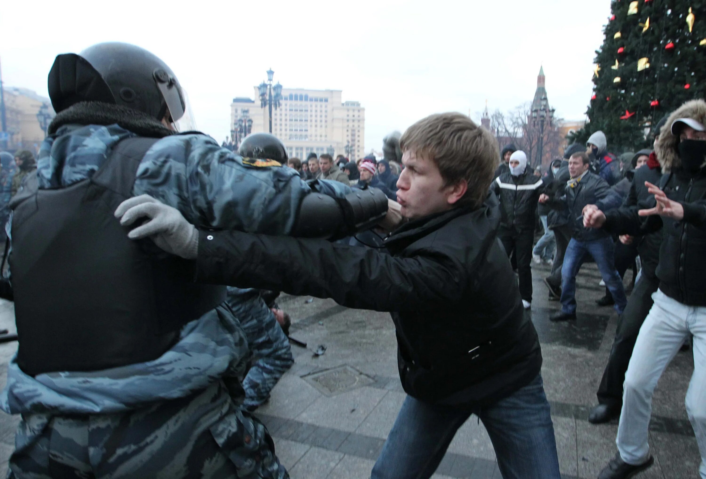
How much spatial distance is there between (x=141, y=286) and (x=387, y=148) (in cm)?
503

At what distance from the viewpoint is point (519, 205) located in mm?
6141

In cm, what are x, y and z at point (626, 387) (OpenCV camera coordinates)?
(139, 75, 263)

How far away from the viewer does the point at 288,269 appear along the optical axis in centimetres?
129

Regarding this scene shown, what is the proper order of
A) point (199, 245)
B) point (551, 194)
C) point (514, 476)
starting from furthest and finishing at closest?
1. point (551, 194)
2. point (514, 476)
3. point (199, 245)

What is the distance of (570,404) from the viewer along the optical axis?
3.66 meters

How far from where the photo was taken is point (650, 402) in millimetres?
2590

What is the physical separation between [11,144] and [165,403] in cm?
4252

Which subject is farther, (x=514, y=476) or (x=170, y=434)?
(x=514, y=476)

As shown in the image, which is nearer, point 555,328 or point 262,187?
point 262,187

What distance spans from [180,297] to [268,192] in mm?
359

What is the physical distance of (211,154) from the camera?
52.0 inches

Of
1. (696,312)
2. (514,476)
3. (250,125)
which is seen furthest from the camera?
(250,125)

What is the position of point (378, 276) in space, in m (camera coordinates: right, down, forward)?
(0.07, 0.10, 1.35)

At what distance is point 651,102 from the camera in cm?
1063

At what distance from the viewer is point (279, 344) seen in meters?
3.51

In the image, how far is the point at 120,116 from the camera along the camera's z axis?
4.54 feet

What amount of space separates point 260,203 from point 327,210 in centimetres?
19

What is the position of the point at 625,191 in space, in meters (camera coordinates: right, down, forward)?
(3.55, -0.62, 6.72)

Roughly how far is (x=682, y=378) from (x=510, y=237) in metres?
2.54

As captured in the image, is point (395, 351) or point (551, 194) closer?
point (395, 351)

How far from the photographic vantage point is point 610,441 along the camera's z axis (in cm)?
312

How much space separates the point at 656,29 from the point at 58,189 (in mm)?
12491
